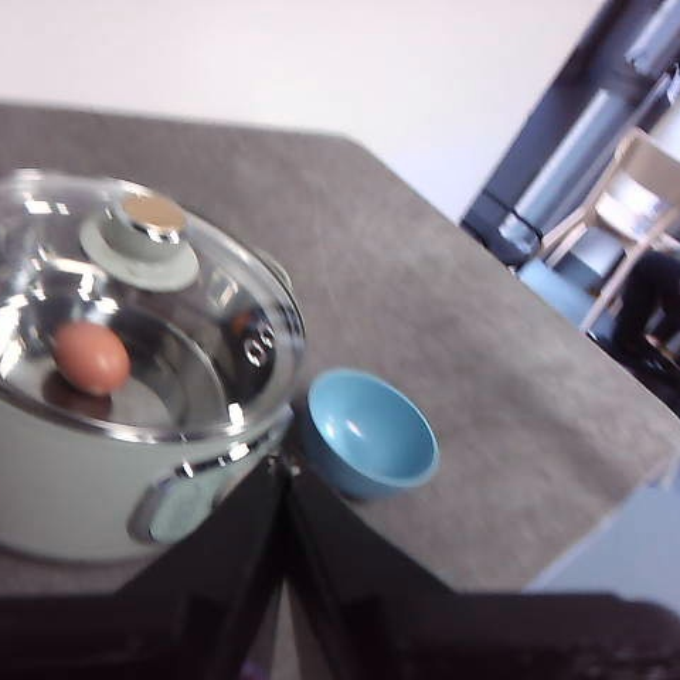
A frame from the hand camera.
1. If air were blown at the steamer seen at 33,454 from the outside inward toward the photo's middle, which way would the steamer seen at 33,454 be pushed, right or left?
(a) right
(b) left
a
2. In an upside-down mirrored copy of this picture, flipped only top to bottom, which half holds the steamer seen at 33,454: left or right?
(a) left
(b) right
a
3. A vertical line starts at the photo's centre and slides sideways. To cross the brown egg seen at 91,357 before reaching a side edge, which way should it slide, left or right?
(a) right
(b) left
b
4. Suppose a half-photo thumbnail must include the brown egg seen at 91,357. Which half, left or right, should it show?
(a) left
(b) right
a
